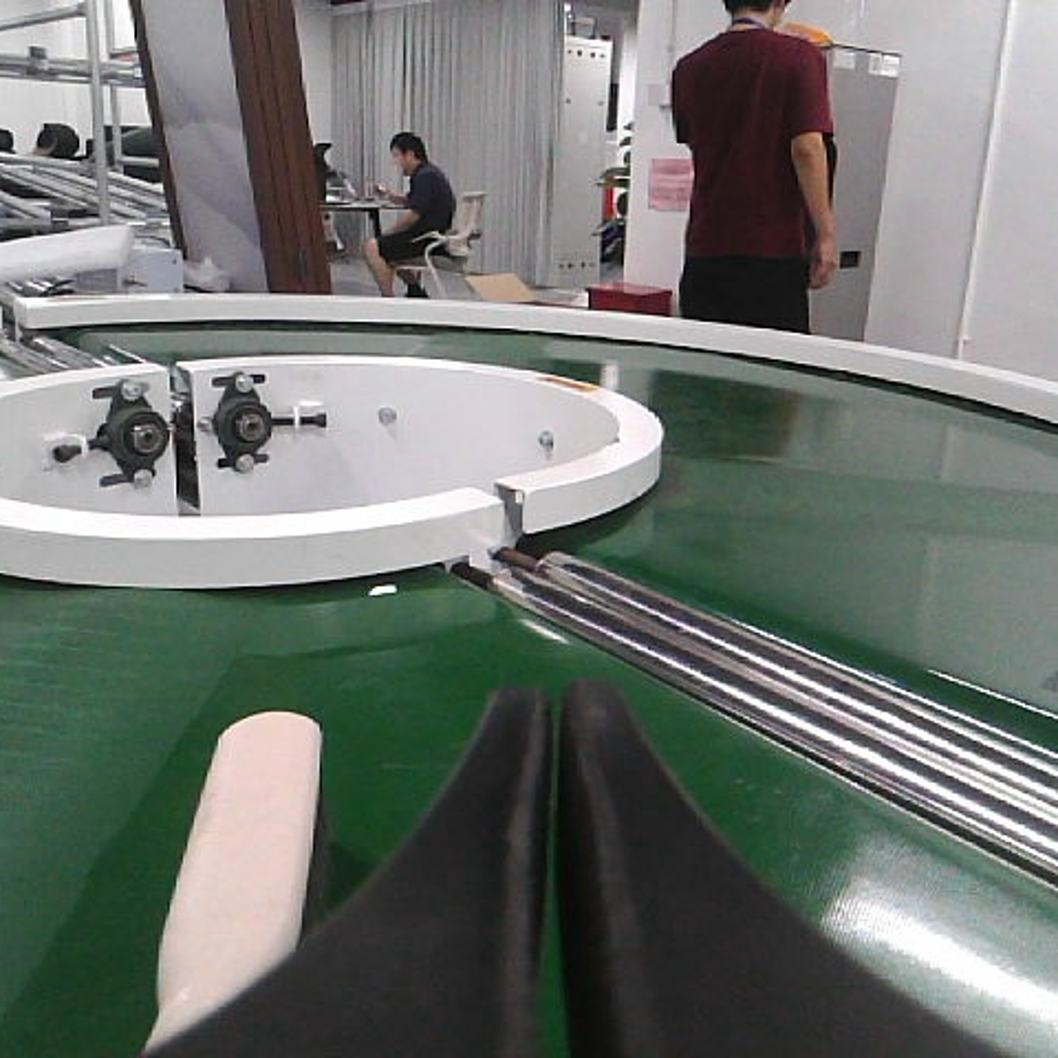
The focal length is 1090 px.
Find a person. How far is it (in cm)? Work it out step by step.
Location: (752, 155)
Edges: (693, 168), (831, 164)
Span in the image = sqrt((831 - 693)**2 + (168 - 164)**2) = 138 px
Real span ~ 37.5 cm
Depth = focal length * real span / span in the image = 1090 * 37.5 / 138 = 296.2 cm
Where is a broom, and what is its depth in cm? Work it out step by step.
Location: (247, 862)
Edges: (180, 871), (305, 899)
Span in the image = sqrt((305 - 180)**2 + (899 - 871)**2) = 128 px
Real span ~ 3.9 cm
Depth = focal length * real span / span in the image = 1090 * 3.9 / 128 = 33.2 cm
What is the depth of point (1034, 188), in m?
3.305
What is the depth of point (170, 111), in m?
2.252
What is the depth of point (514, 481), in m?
0.767
